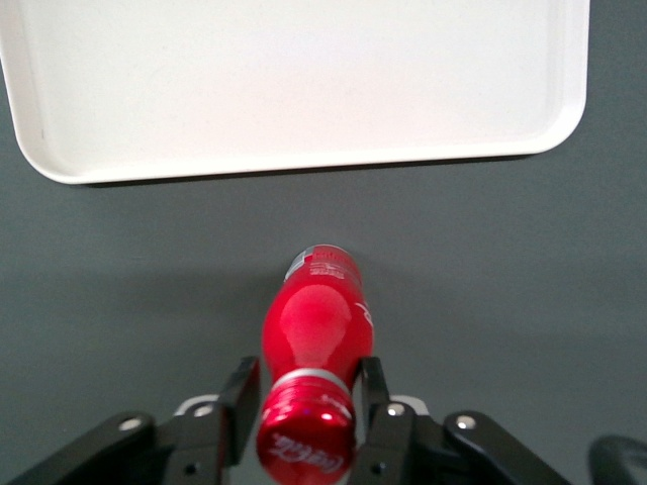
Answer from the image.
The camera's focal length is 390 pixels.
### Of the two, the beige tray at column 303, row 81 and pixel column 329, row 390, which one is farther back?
beige tray at column 303, row 81

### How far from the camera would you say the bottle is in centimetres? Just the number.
15.1

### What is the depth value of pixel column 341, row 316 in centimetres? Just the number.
15.8

